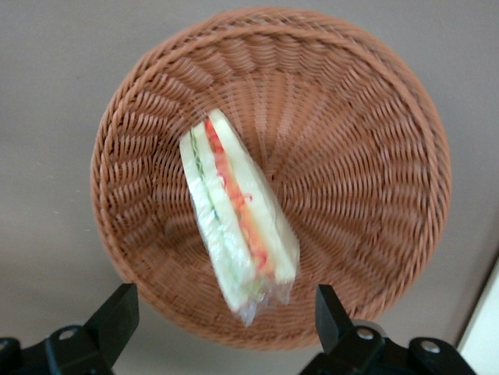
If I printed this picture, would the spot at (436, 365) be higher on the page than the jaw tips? Nope.
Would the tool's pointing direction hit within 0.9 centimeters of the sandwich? Nope.
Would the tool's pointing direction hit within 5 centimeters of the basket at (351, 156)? Nope.
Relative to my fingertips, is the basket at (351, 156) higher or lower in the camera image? Higher.
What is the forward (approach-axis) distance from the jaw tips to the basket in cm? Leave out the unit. 12.2
